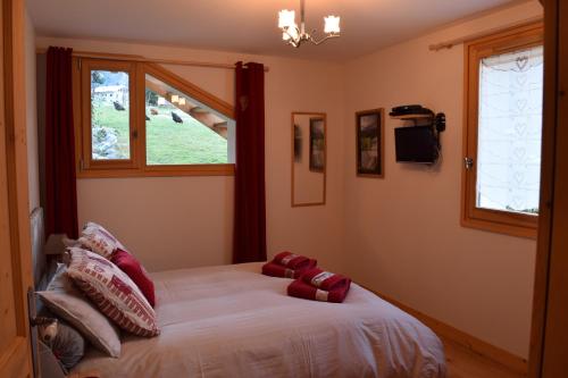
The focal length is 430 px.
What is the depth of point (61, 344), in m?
1.812
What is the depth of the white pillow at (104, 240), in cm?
257.9
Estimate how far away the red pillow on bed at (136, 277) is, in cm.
247.1
